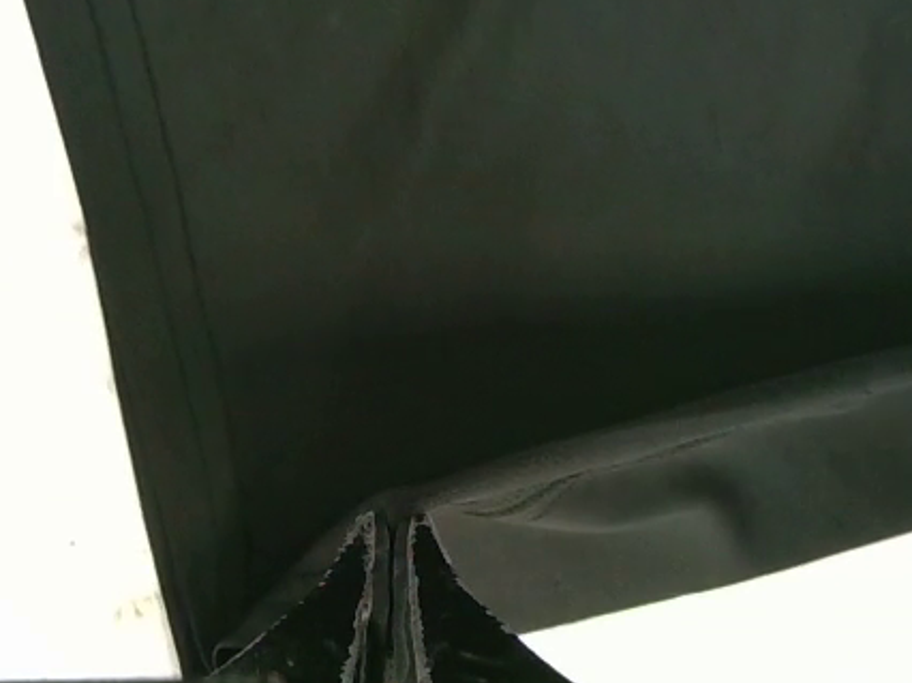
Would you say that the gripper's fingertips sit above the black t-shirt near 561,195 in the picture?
no

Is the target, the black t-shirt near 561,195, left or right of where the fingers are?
right

